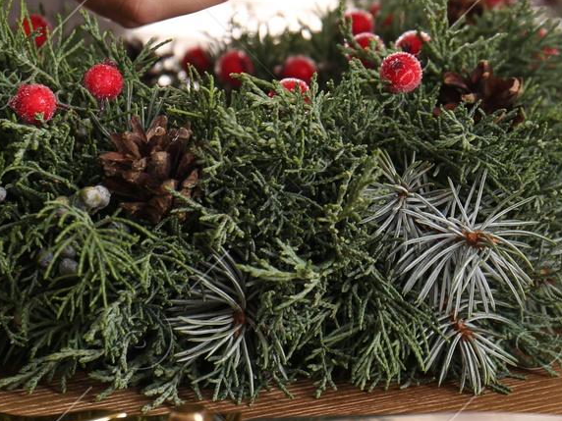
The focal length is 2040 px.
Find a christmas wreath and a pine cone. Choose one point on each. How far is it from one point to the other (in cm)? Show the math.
Christmas wreath: at (228, 198), depth: about 56.3 cm
Pine cone: at (151, 169), depth: about 55.7 cm
Difference across the image: about 2.2 cm
Depth difference = 56.3 - 55.7 = 0.6 cm
Distance = sqrt(difference across the image^2 + depth difference^2) = sqrt(2.2^2 + 0.6^2) = 2.3 cm
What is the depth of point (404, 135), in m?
0.58
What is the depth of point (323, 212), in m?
0.56
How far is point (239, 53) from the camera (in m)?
0.65
